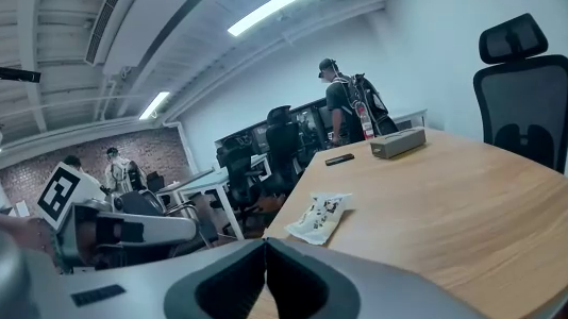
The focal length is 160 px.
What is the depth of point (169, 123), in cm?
416.6
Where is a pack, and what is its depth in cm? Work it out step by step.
Pixel: (319, 217)
Opposite edges: (309, 207), (336, 226)
Apparent size = √((336 − 309)² + (226 − 207)²) = 33 px
Actual size ≈ 7.6 cm
Depth = focal length × actual size / apparent size = 160 × 7.6 / 33 = 36.8 cm
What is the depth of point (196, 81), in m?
3.567
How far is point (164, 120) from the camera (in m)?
3.936
